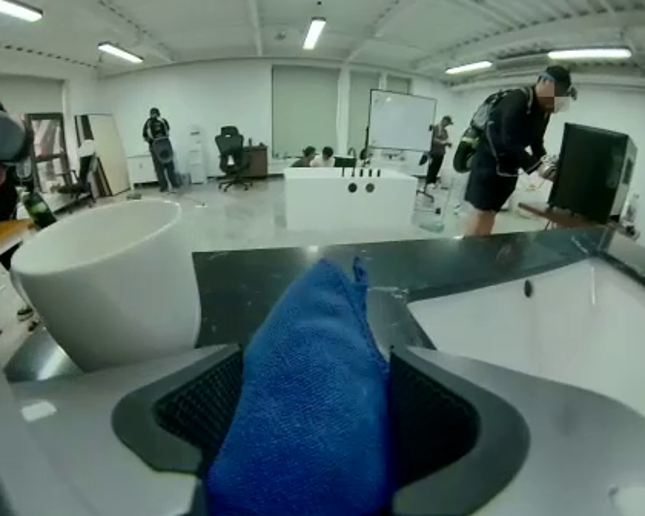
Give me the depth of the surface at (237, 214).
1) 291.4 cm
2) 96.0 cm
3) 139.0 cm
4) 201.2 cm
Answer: 1) 291.4 cm
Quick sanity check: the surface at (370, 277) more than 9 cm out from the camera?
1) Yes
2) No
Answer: 1) Yes
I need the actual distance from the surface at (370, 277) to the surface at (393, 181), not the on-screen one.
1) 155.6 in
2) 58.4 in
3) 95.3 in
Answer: 3) 95.3 in
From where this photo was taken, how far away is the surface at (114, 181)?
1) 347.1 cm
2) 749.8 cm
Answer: 1) 347.1 cm
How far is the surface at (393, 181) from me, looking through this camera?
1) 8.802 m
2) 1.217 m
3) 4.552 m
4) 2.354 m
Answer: 4) 2.354 m
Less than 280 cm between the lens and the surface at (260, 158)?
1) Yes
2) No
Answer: 2) No
